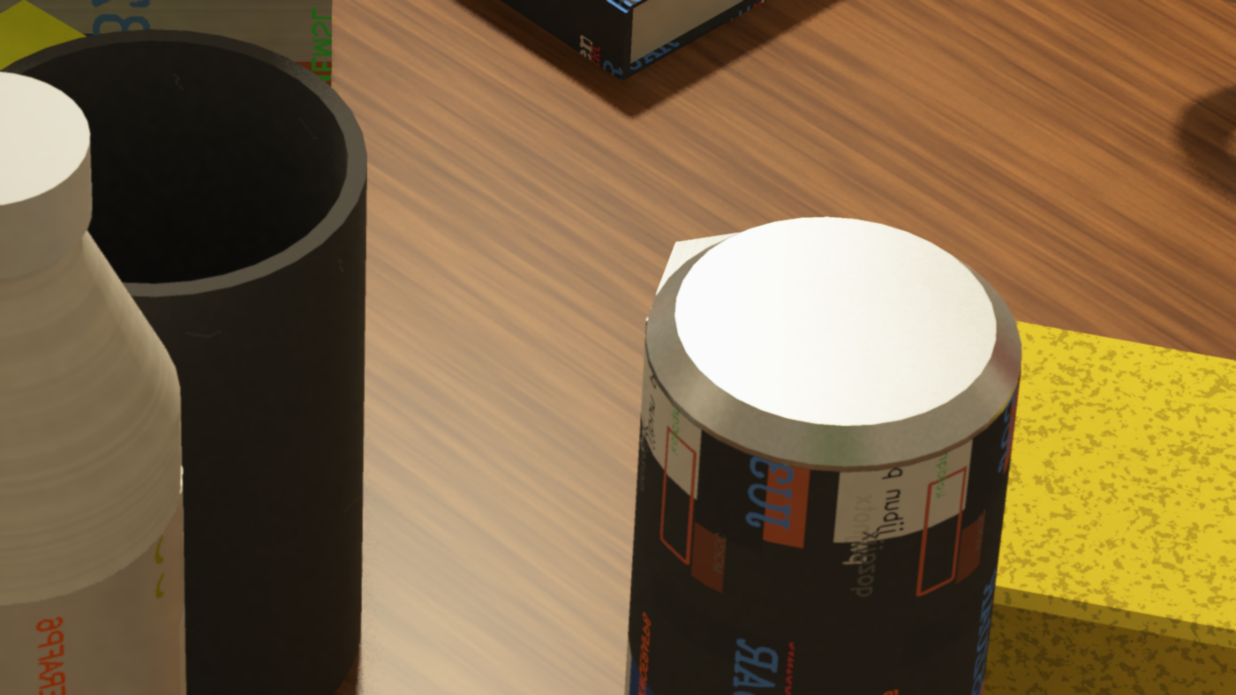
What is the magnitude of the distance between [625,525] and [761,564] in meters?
0.168

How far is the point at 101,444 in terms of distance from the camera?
736 millimetres

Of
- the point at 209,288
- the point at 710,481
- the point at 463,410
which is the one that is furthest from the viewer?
the point at 463,410

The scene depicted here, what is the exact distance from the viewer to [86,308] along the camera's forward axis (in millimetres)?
732

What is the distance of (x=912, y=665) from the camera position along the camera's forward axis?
0.746 metres

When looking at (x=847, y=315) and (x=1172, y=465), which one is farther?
(x=1172, y=465)

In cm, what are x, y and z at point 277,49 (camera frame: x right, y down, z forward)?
(-6.3, -5.5, 96.8)

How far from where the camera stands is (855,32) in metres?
1.008

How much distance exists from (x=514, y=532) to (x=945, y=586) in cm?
16.9

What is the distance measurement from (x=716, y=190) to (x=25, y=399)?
26.4 cm

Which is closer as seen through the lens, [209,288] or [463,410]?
[209,288]

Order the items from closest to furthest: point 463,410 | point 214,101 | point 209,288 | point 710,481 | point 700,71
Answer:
point 710,481 < point 209,288 < point 214,101 < point 463,410 < point 700,71

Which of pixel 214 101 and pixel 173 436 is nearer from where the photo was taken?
pixel 173 436

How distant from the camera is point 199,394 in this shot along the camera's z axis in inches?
31.50

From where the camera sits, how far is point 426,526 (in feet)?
2.941

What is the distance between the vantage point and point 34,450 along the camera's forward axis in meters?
0.731

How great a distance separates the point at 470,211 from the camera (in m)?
0.962

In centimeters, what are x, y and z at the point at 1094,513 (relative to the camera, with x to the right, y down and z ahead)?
(7.7, 2.7, 84.5)

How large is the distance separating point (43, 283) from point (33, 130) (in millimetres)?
21

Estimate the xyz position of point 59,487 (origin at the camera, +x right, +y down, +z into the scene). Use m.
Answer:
(-0.078, 0.020, 0.733)

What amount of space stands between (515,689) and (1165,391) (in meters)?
0.119

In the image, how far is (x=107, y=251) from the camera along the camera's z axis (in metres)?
0.860

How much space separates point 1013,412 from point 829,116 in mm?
259
